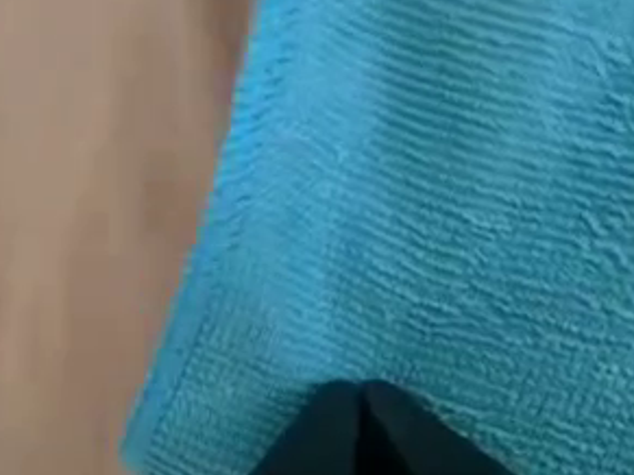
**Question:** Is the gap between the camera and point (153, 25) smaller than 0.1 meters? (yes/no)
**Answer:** no

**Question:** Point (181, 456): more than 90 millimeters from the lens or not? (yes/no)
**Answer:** yes

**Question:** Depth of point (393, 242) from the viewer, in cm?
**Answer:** The distance between the lens and point (393, 242) is 11.7 centimeters.

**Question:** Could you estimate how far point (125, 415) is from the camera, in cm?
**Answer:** In camera coordinates, point (125, 415) has a depth of 12.7 centimeters.

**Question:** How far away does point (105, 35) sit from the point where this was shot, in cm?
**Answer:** The estimated depth of point (105, 35) from the camera is 13.9 centimeters.

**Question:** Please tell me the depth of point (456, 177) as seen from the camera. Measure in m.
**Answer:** From the viewpoint of this photo, point (456, 177) is 0.115 meters away.

